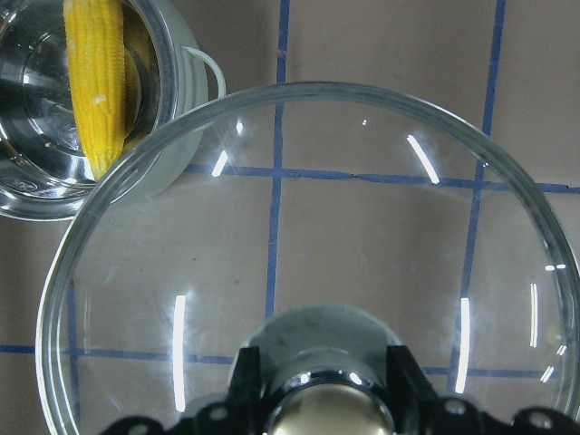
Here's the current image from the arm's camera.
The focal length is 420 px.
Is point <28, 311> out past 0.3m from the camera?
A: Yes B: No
A: Yes
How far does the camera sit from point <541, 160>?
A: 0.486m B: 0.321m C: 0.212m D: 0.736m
A: 0.486m
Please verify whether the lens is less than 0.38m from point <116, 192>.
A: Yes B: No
A: Yes
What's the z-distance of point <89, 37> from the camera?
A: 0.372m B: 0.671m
A: 0.372m
